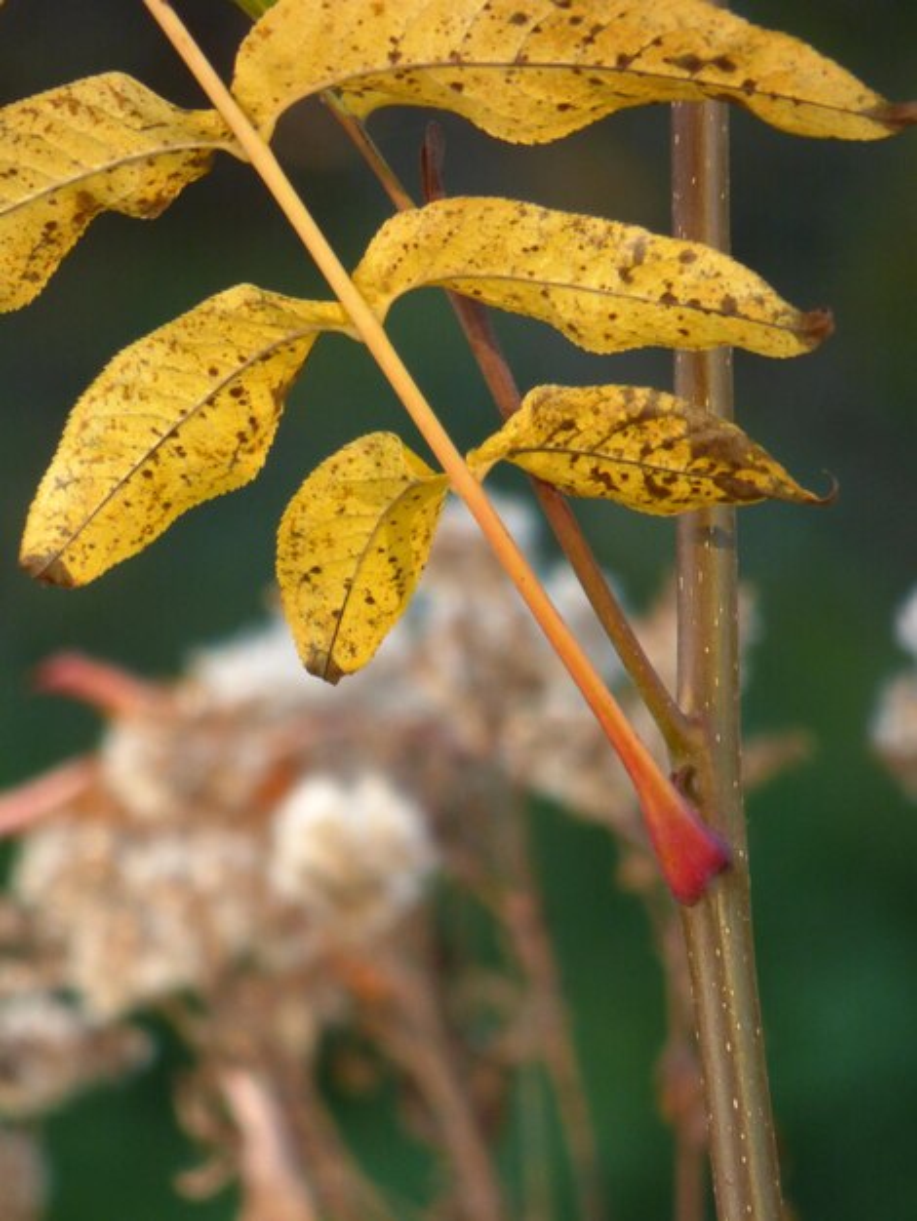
(1) How far apart, point to point, are the yellow leaflet with spots at x=584, y=279 and the reddish leaf stalk base at x=681, y=841?
Solution: 0.076 m
(2) the yellow leaflet with spots at x=584, y=279 how wide
Solution: 0.016 m
(3) For a 0.02 m opening, is the reddish leaf stalk base narrow enough? Return a boolean.
Solution: True
(4) What is the longest dimension of the reddish leaf stalk base?
Solution: 0.017 m
(5) I need the length of the yellow leaflet with spots at x=584, y=279.
Solution: 0.060 m
